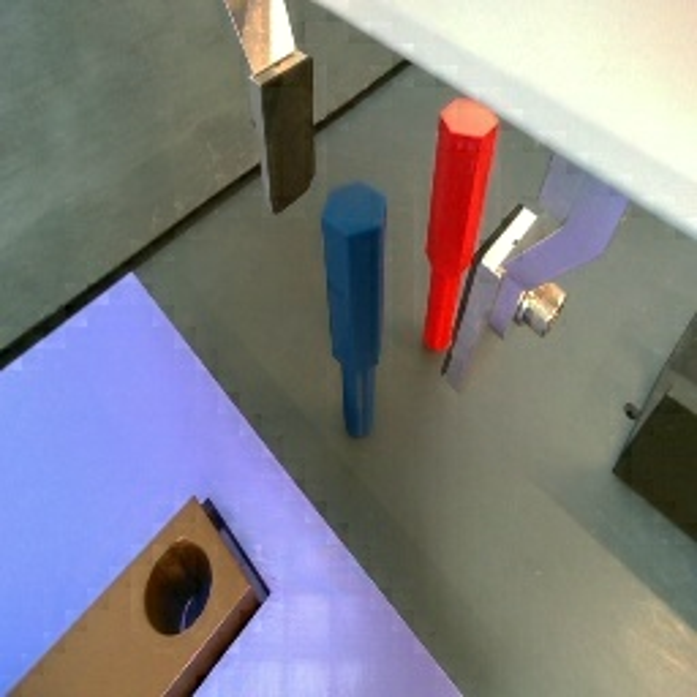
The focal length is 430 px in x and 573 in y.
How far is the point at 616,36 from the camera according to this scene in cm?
6.1

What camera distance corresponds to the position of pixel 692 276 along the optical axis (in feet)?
0.839

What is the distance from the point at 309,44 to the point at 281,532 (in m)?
0.310

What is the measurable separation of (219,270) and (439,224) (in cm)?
15.2

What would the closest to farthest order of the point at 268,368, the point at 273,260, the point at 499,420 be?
the point at 499,420 → the point at 268,368 → the point at 273,260

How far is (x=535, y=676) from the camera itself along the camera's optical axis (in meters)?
0.160

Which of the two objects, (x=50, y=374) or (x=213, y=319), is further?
(x=213, y=319)

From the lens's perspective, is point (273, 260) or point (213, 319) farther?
point (273, 260)

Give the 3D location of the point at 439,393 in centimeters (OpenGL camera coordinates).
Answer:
(5.2, -1.6, -22.4)

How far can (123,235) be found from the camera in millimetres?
275

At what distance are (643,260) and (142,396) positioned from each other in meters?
0.291

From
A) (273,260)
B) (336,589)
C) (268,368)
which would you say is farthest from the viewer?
(273,260)

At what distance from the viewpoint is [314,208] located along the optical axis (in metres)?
0.304

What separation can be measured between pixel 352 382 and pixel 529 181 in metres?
0.208

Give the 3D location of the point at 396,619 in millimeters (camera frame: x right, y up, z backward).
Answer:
(16, -58, -123)

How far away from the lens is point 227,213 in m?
0.306

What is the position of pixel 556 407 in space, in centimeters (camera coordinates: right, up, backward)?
(11.1, -2.1, -21.7)

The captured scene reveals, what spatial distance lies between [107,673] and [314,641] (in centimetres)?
5.5

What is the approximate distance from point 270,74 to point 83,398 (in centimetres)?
11.7

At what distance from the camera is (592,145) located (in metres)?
0.064

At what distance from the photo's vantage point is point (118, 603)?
11.9 centimetres

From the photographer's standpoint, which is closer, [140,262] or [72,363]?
[72,363]

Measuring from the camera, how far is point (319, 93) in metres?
0.349
